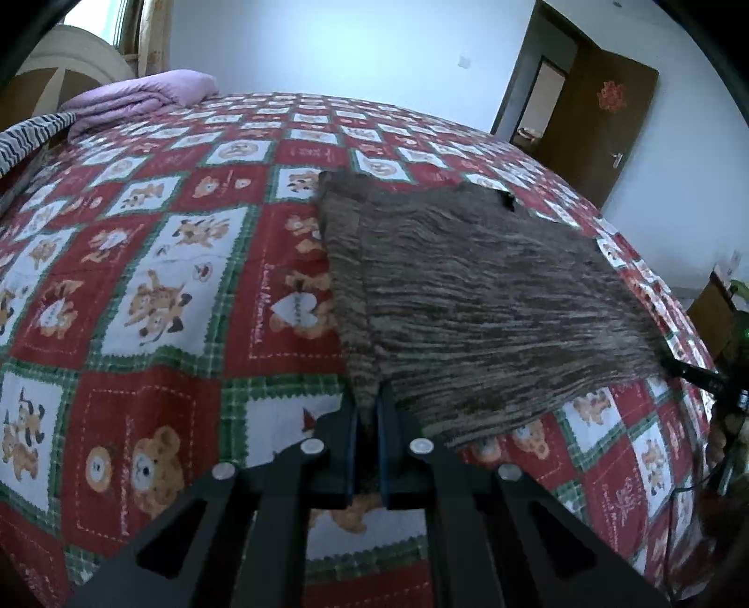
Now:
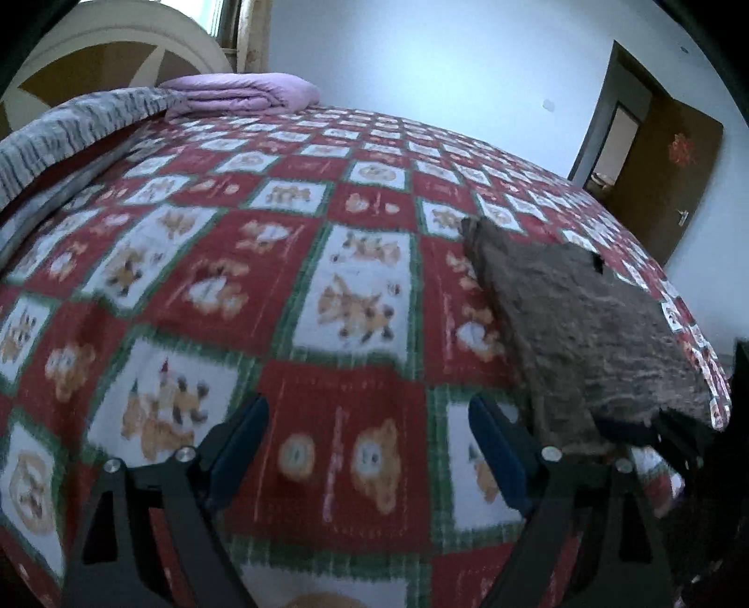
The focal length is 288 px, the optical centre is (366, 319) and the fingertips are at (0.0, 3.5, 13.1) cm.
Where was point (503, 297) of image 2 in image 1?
[333, 249]
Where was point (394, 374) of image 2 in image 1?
[179, 373]
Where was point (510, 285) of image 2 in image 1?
[350, 235]
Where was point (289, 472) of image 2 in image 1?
[94, 486]
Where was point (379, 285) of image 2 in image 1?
[188, 270]
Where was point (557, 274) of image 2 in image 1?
[441, 215]
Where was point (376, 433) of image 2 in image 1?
[148, 444]
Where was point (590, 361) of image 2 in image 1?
[487, 303]
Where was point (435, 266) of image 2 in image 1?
[266, 235]
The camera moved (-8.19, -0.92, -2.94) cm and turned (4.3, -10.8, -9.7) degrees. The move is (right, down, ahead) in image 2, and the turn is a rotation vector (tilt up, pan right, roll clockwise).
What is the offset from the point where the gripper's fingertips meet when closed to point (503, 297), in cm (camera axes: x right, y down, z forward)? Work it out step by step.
Match in image 1: (333, 249)
Lens distortion: too large to triangulate
Depth ≈ 20.2 cm
Right of the camera ≈ 10.5 cm
Down from the camera ≈ -1.7 cm
From the fingertips = (right, down, depth) − fingertips = (10.5, -1.7, 20.2) − (0.0, 3.5, 13.1) = (10.5, -5.2, 7.1) cm
Would closing now pinch that exact spot? no
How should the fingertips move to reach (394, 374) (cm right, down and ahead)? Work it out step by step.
Match in image 1: (179, 373)
Lens distortion: too large to triangulate
Depth ≈ 15.6 cm
Right of the camera = (x − centre x) × depth ÷ focal length = (394 − 366) × 15.6 ÷ 288 = 1.5 cm
Down from the camera = (y − centre y) × depth ÷ focal length = (374 − 319) × 15.6 ÷ 288 = 3.0 cm
From the fingertips = (right, down, depth) − fingertips = (1.5, 3.0, 15.6) − (0.0, 3.5, 13.1) = (1.5, -0.5, 2.5) cm
Would closing now pinch that exact spot? no
